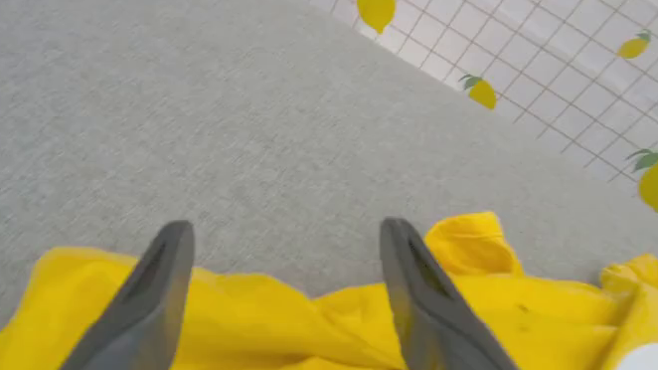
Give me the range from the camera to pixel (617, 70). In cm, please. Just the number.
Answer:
81.7
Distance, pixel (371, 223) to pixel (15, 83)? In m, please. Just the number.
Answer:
0.192
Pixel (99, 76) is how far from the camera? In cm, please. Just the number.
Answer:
24.9
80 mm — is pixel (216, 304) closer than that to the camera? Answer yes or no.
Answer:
no
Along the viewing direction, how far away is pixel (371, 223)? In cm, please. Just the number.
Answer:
25.2
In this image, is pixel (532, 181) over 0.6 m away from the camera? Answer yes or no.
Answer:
no
